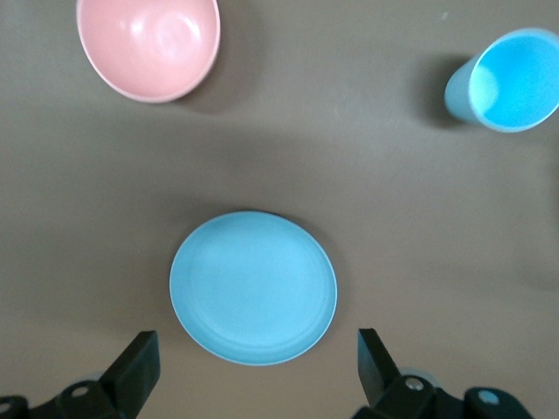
1. How far should I advance the hand so its fingertips are level with the blue plate at (x=253, y=287), in centimetres? Number only.
25.4
2. Along the gripper's forward direction, how far do the fingertips have left to the blue cup at (x=504, y=80), in centimetres? Number only.
18.8
3. How big is the sideways gap from the hand to the blue cup at (x=504, y=80), and which way, in centimetres? Number only. Use signs: + is left.
-23.4
4. How far left/right must the TCP travel to sit in line with the blue plate at (x=253, y=287), in centimetres? Number only. Use signs: + is left.
2.2
